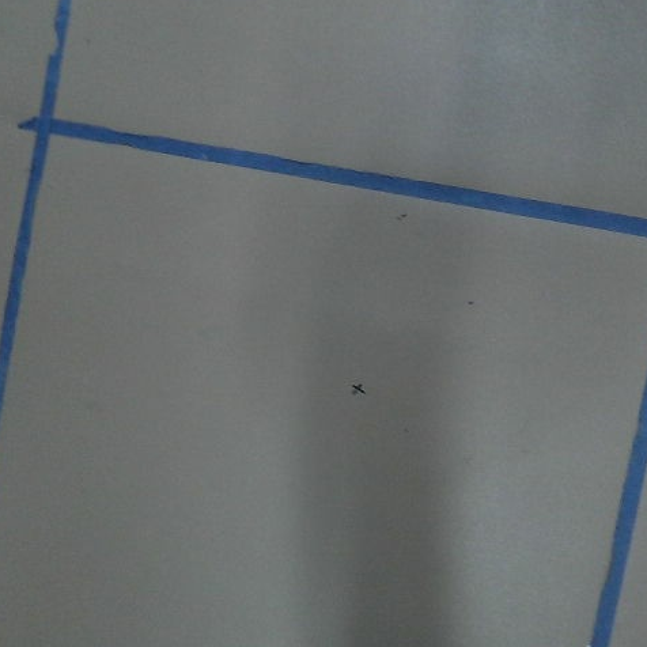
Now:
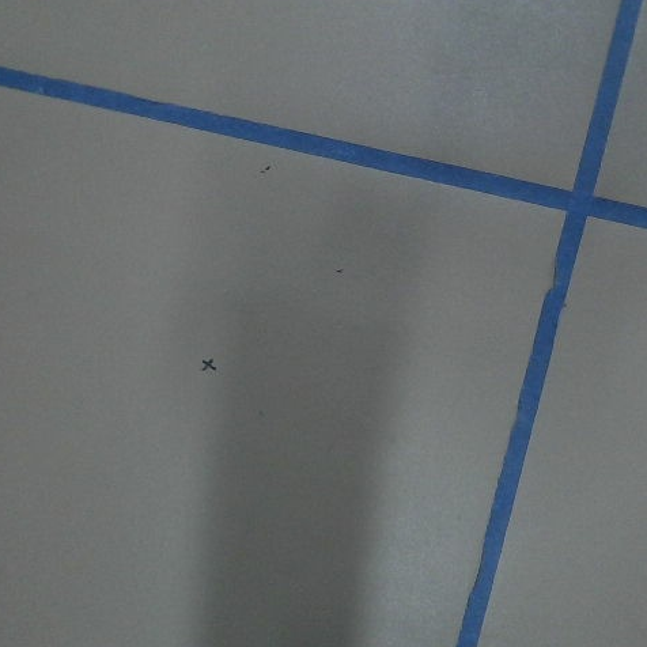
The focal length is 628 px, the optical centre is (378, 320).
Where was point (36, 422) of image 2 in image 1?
[205, 443]
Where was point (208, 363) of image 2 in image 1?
[358, 387]
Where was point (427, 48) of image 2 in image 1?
[542, 105]
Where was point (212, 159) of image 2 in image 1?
[355, 210]
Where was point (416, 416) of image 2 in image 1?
[544, 429]
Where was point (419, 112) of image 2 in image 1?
[536, 160]
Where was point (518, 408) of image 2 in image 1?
[638, 419]
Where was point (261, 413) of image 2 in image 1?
[404, 430]
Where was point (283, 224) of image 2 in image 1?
[418, 264]
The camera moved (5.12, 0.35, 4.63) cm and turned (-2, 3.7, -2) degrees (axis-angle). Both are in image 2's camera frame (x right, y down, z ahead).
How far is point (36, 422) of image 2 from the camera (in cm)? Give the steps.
In image 1: (205, 443)
Lens distortion: small
Without the rotation = (205, 443) rotated by (2, -3.7, 2) degrees = (158, 416)
Parallax in x = 158 - 36 = 122 px
Pixels from centre = 158 - 378 = -220 px
Depth = (focal length × move right - pixels from centre × move ahead) / parallax = (628 × 5.12 - (-220) × 4.63) / 122 = (3215.36 - (-1018.6)) / 122 = 4233.96 / 122 = 34.7 cm
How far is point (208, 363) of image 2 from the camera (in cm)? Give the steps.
In image 1: (358, 387)
Lens distortion: small
Without the rotation = (358, 387) rotated by (2, -3.7, 2) degrees = (315, 364)
Parallax in x = 315 - 208 = 107 px
Pixels from centre = 315 - 378 = -63 px
Depth = (focal length × move right - pixels from centre × move ahead) / parallax = (628 × 5.12 - (-63) × 4.63) / 107 = (3215.36 - (-291.69)) / 107 = 3507.05 / 107 = 32.8 cm
